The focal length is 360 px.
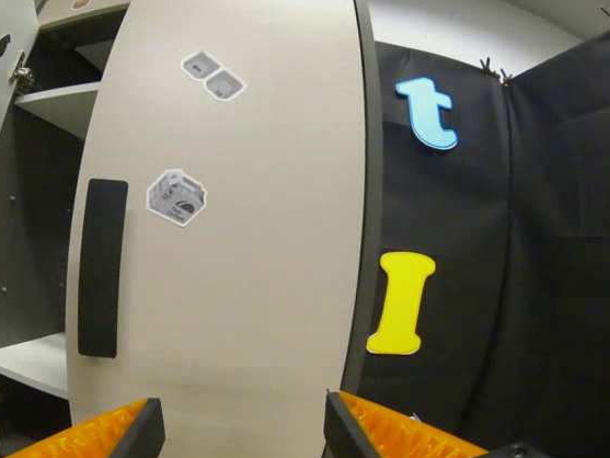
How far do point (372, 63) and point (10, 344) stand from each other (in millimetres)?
680

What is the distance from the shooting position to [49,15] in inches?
13.78

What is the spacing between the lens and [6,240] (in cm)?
37.6

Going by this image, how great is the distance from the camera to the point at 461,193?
3.162 feet

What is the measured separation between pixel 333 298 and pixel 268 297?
5.8 cm

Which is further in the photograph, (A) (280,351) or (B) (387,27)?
(B) (387,27)

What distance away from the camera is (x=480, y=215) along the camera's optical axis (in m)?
0.96

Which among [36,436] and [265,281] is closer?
[265,281]

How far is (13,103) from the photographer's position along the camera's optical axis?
0.35m

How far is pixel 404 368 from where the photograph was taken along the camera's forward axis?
945 millimetres

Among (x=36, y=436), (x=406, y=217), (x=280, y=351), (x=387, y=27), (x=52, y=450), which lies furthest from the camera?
(x=387, y=27)

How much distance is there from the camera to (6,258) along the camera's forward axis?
14.85 inches

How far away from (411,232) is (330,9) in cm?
73.5

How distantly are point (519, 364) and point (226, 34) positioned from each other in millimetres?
1137

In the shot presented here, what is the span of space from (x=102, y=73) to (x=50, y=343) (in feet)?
2.02

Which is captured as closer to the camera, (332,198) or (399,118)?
(332,198)

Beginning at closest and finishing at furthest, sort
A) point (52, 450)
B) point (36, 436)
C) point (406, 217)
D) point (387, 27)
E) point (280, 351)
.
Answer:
point (52, 450) < point (280, 351) < point (36, 436) < point (406, 217) < point (387, 27)

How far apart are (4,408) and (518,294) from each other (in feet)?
4.13

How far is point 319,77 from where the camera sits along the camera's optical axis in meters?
0.33

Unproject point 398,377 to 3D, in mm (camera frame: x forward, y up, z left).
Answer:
(944, -493, -299)

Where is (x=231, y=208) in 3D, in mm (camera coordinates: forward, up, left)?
(305, 21, 65)

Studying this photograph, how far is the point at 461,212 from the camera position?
96.1 cm

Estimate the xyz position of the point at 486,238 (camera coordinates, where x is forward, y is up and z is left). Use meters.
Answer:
(0.955, -0.025, -0.552)
